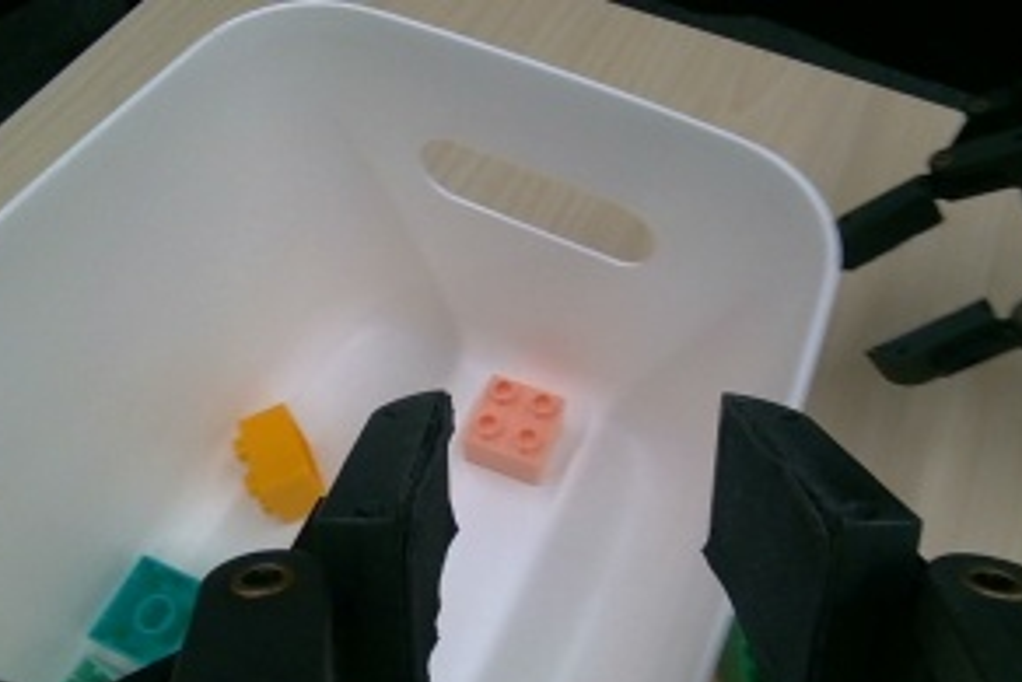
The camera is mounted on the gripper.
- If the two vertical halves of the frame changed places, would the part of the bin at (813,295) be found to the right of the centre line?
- No
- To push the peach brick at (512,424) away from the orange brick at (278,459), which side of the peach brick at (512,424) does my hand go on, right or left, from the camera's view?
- Left
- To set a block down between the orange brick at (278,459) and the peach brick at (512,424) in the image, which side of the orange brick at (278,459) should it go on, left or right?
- Right
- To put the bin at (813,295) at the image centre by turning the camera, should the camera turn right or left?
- Right
